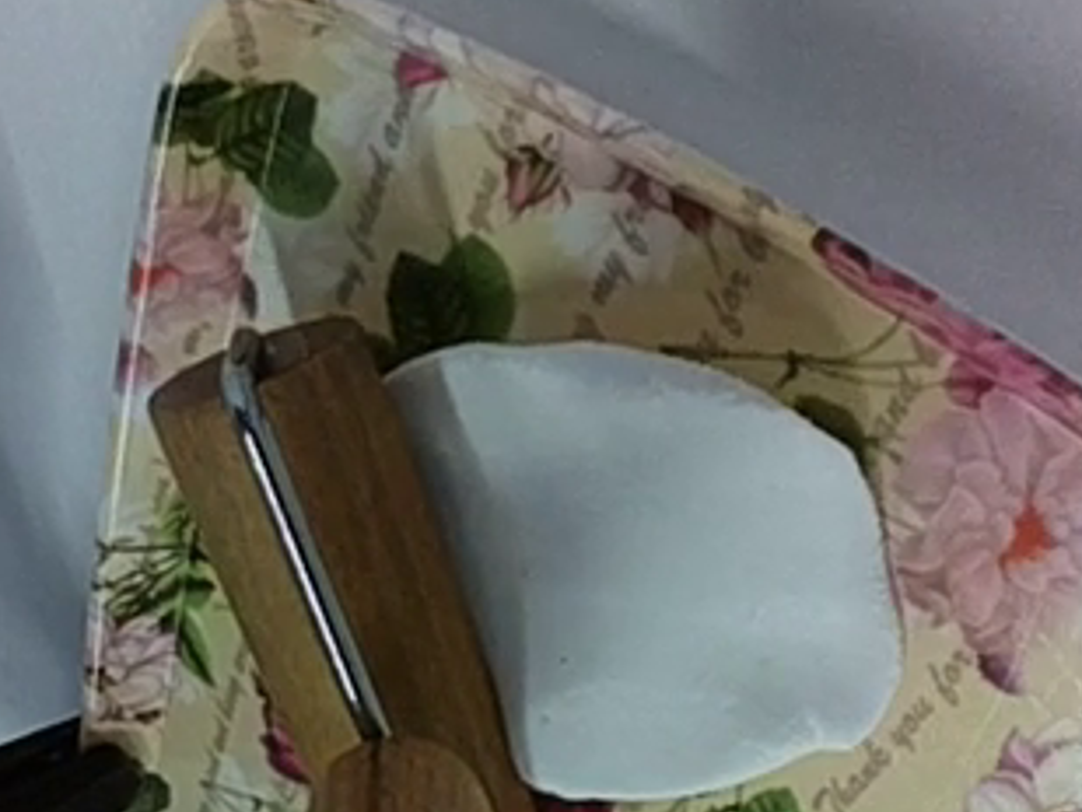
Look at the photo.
Where is the wooden roller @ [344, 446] relative to the dough in the image, left or right?
=> left
Would the robot find the dough narrow enough for its fingers, which open to 3 in?
=> yes
